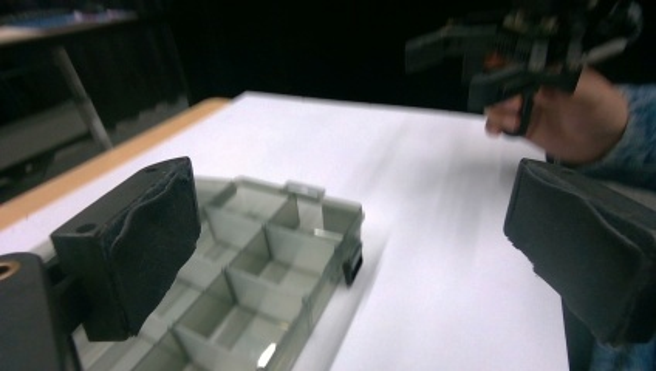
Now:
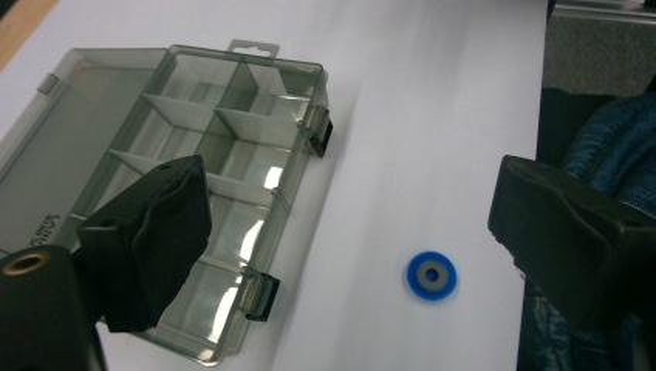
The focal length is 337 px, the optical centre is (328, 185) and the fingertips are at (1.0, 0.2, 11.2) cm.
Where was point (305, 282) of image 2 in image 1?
out of view
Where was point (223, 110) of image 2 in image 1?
[271, 227]
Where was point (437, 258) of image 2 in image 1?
out of view
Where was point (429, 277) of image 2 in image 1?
out of view
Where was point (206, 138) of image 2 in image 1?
[241, 256]
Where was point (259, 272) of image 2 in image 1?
out of view
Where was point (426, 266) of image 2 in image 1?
out of view
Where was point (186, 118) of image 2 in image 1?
[232, 232]
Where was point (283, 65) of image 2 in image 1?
[328, 202]
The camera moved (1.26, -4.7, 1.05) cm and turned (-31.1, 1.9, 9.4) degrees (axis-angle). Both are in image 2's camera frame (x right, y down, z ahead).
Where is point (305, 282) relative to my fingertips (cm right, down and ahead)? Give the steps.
In image 1: out of view, so can't triangulate
Depth by eye ≈ 21.8 cm
Right of the camera = (x - centre x) · depth / focal length = (305 - 328) · 21.8 / 337 = -1.5 cm
Down from the camera = (y - centre y) · depth / focal length = (282 - 185) · 21.8 / 337 = 6.3 cm
Offset = (right, down, depth) - fingertips = (-1.5, 6.3, 21.8) - (1.0, 0.2, 11.2) = (-2.5, 6.1, 10.6) cm
Between the fingers? no
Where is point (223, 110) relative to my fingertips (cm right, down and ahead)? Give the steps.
In image 1: (271, 227)
Lens distortion: small
Without the rotation = (271, 227) rotated by (31.1, -1.9, -9.4) degrees = (246, 47)
Parallax in y = 47 - 110 = -63 px
Pixels from centre = 47 - 185 = -138 px
Depth = (focal length · move down - pixels from centre · move ahead) / parallax = (337 · (-4.7) - (-138) · 1.05) / (-63) = (-1583.9 - (-144.9)) / (-63) = -1439 / (-63) = 22.8 cm
Right of the camera = (x - centre x) · depth / focal length = (223 - 328) · 22.8 / 337 = -7.1 cm
Down from the camera = (y - centre y) · depth / focal length = (110 - 185) · 22.8 / 337 = -5.1 cm
Offset = (right, down, depth) - fingertips = (-7.1, -5.1, 22.8) - (1.0, 0.2, 11.2) = (-8.1, -5.3, 11.6) cm
Between the fingers? no
